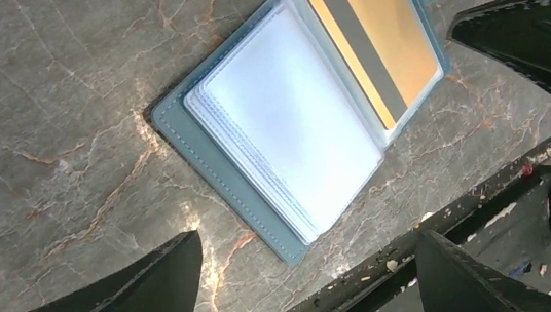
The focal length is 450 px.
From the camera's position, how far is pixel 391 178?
26.0cm

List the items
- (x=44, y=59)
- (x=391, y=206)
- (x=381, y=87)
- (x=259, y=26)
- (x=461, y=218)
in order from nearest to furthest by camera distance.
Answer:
(x=44, y=59), (x=259, y=26), (x=381, y=87), (x=391, y=206), (x=461, y=218)

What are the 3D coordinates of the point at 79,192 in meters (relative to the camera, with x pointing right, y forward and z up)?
(-0.072, 0.171, -0.014)

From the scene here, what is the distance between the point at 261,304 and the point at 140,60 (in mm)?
126

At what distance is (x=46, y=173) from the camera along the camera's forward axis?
0.165m

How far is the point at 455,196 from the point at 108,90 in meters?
0.229

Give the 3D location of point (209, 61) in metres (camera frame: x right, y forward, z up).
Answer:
(-0.026, 0.188, 0.038)

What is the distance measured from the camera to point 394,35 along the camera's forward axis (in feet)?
0.777

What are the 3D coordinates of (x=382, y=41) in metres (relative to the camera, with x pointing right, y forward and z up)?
(0.056, 0.233, 0.060)

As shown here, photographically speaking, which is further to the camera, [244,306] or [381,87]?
[381,87]

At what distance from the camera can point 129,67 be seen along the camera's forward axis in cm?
17.7

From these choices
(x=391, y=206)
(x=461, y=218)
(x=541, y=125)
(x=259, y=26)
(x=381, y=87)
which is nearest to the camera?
(x=259, y=26)

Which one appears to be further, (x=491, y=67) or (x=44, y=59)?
(x=491, y=67)

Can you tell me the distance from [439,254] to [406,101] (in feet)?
0.474

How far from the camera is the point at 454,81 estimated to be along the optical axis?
0.928 feet

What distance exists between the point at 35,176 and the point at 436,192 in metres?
0.225

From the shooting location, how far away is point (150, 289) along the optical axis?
103mm

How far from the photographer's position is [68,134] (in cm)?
16.8

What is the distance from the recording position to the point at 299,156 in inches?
8.18

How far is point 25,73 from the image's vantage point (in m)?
0.159

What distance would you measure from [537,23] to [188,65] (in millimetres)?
142

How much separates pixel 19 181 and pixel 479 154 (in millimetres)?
276

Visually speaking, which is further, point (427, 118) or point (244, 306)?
point (427, 118)
